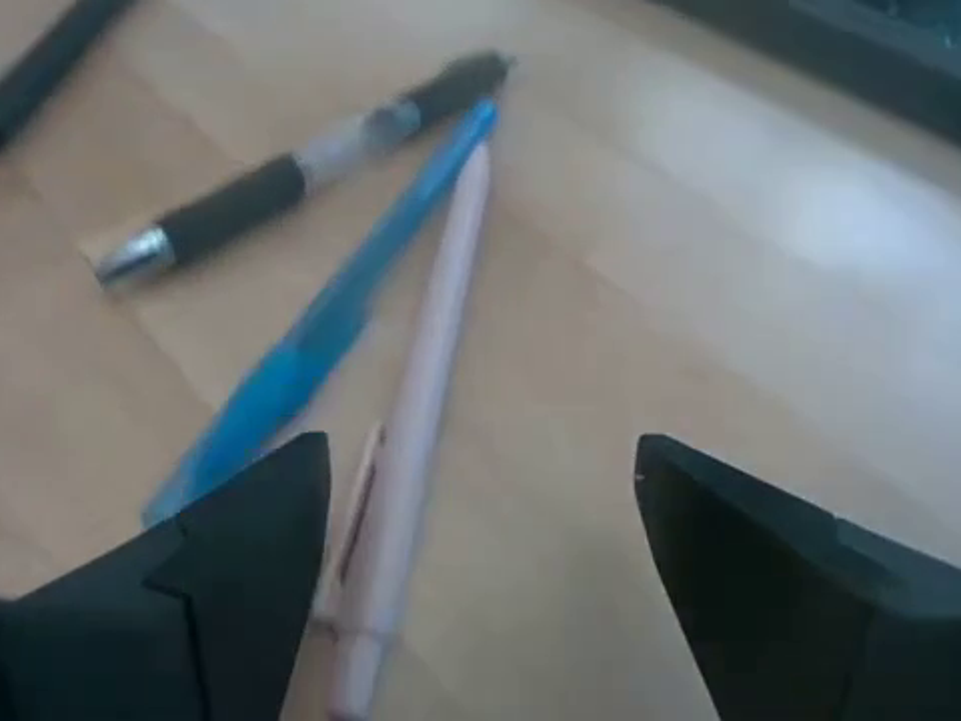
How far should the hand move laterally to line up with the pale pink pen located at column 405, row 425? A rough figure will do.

17 mm to the left

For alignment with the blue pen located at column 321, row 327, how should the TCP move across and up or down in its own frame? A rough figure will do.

36 mm to the left, then 13 mm up

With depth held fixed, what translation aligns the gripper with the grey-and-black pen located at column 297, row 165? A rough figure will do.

46 mm to the left, then 45 mm up

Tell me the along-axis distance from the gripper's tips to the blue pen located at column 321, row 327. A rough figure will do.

41 mm

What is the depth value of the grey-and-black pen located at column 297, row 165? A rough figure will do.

165 mm

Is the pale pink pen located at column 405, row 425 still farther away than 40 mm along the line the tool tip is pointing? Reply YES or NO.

NO

